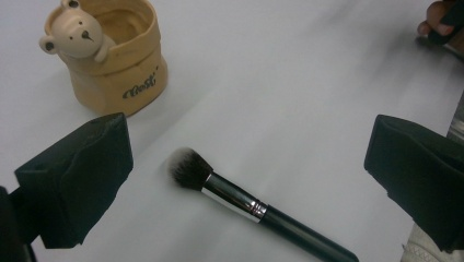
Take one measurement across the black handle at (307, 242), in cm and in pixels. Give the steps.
Actual size: about 1.5 cm
Edge pixels: (304, 248), (314, 231)
Apparent size = sqrt((314 - 304)^2 + (248 - 231)^2) = 20 px
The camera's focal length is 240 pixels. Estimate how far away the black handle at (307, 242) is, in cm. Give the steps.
Depth = focal length * actual size / apparent size = 240 * 1.5 / 20 = 18.0 cm
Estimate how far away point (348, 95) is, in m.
0.27
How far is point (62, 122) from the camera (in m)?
0.21
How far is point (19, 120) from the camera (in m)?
0.21
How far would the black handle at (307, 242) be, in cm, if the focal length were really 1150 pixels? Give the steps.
Depth = focal length * actual size / apparent size = 1150 * 1.5 / 20 = 86.2 cm
